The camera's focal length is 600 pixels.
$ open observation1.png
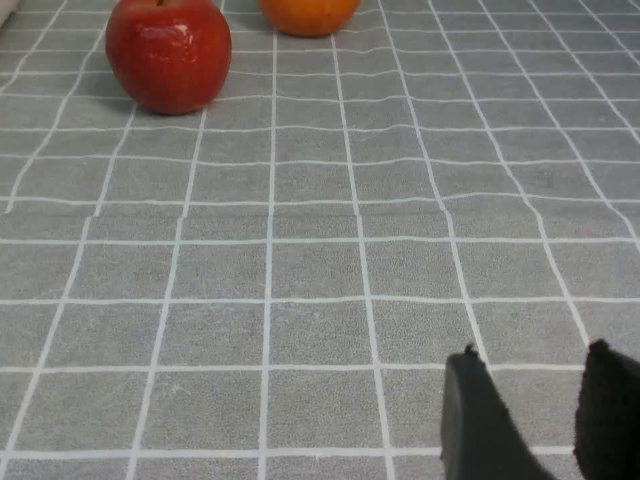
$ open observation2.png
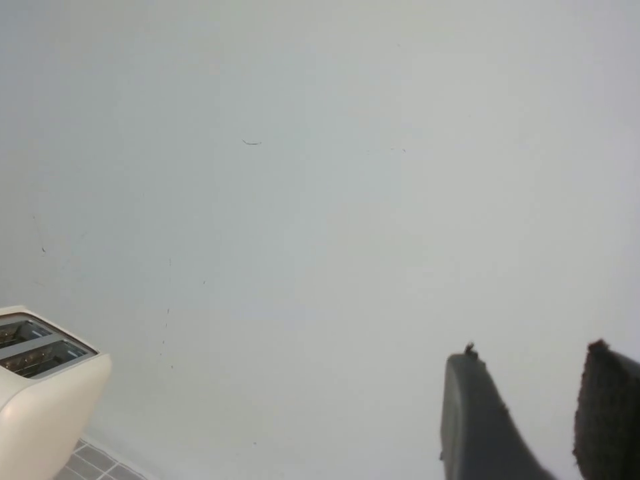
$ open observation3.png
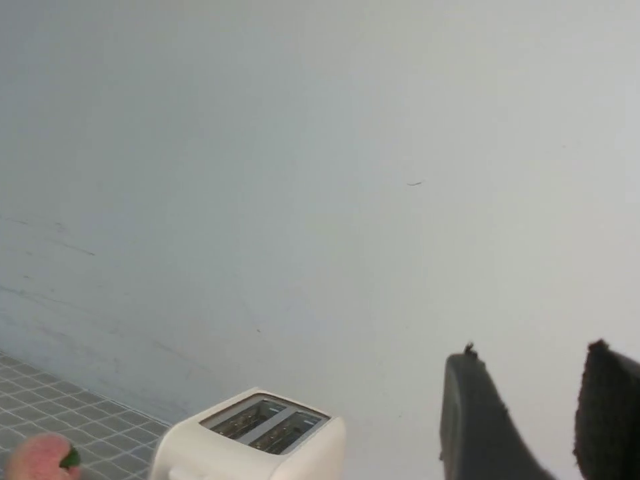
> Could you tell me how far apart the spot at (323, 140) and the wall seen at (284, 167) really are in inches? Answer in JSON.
{"result_in": 2.9}
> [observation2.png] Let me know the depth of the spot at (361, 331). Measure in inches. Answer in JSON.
{"result_in": 30.8}
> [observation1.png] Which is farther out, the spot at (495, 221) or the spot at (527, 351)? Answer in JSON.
{"result": "spot at (495, 221)"}
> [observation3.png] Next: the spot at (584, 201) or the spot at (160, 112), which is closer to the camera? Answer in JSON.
{"result": "spot at (584, 201)"}
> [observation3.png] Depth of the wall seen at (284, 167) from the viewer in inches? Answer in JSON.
{"result_in": 35.2}
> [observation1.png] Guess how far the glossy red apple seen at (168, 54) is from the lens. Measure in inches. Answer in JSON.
{"result_in": 15.2}
